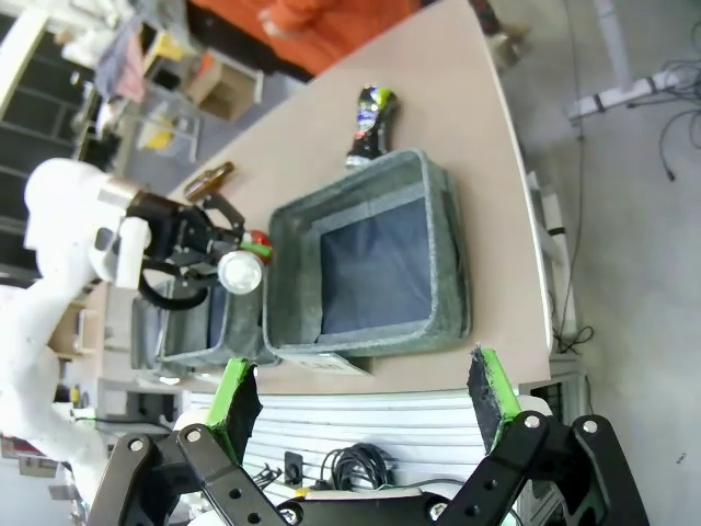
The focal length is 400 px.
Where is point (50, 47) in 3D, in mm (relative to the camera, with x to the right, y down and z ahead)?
(-4709, -3505, 4244)

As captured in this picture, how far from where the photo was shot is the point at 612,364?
106.9 cm

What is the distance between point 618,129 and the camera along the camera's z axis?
1147 mm

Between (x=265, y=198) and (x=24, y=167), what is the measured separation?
5.54m

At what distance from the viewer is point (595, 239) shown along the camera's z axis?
1.18 metres

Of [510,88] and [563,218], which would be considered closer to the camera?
[563,218]

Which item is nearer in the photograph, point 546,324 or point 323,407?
point 546,324

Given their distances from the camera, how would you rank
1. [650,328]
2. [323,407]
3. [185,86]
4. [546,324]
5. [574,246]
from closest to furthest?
[546,324] < [323,407] < [650,328] < [574,246] < [185,86]

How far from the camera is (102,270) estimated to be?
16.74 inches

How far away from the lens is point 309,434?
2.560 feet

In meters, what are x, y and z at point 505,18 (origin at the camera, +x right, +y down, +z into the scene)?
(0.724, -1.185, 1.510)

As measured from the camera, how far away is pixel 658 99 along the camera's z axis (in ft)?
3.39

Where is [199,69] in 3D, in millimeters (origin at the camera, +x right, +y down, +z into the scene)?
(-1179, -1571, 2691)

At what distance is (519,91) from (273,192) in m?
1.23

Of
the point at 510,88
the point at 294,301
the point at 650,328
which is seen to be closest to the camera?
the point at 294,301

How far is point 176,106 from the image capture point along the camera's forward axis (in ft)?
10.58

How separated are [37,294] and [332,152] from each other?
0.53 meters

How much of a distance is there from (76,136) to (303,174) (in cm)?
587.3

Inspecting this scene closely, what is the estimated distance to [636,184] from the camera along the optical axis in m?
1.09

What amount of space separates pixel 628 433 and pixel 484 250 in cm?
104.9

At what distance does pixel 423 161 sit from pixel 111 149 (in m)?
5.70

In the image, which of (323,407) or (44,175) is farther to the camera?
(323,407)

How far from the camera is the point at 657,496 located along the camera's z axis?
33.49 inches
